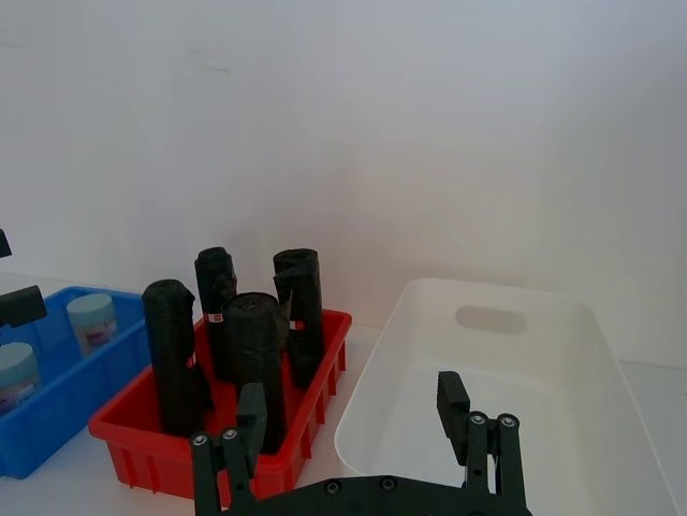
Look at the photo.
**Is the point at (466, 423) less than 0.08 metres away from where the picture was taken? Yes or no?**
no

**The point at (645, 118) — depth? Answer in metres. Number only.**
0.440

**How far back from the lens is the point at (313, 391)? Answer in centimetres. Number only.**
38.7

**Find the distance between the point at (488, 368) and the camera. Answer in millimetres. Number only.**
505

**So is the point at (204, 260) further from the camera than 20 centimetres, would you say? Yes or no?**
yes

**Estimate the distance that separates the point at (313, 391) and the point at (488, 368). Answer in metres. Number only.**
0.234

